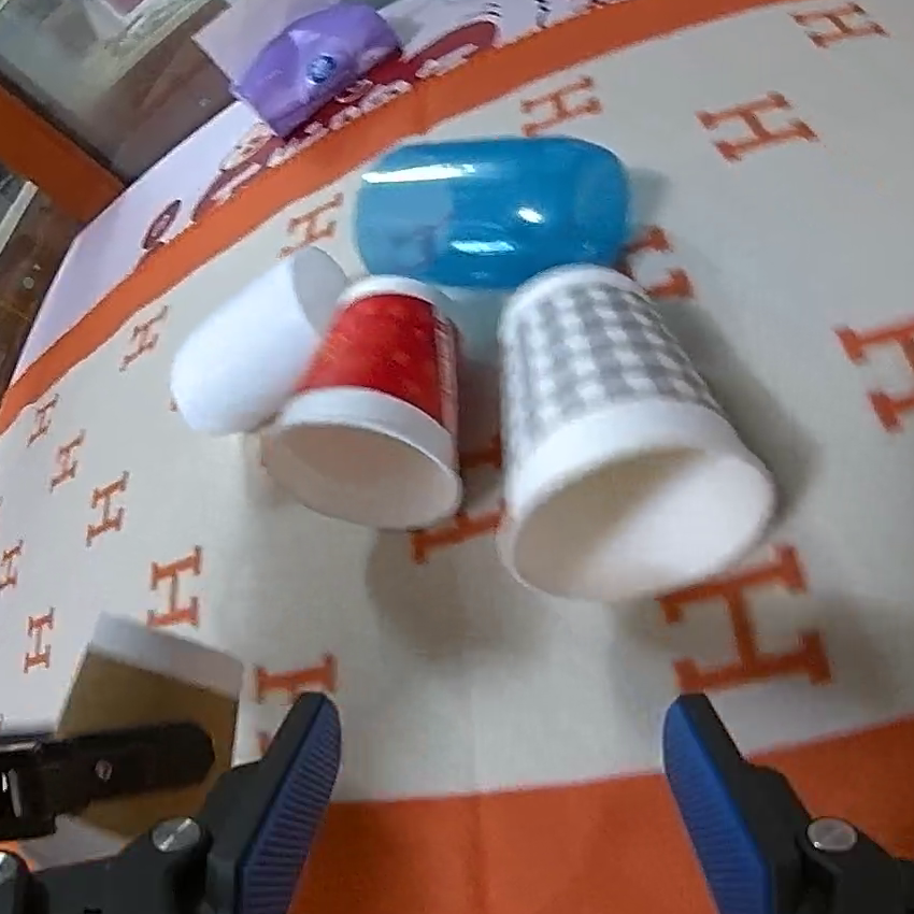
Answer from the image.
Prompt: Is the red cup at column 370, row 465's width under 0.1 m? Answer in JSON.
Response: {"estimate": true}

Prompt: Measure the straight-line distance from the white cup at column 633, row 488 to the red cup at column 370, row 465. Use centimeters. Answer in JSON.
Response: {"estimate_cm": 9.4}

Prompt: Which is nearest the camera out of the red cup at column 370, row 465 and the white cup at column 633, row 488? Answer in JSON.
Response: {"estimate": "white cup"}

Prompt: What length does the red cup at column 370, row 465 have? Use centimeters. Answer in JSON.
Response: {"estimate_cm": 9.4}

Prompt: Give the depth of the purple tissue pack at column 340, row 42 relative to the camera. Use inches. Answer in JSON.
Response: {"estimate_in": 16.4}

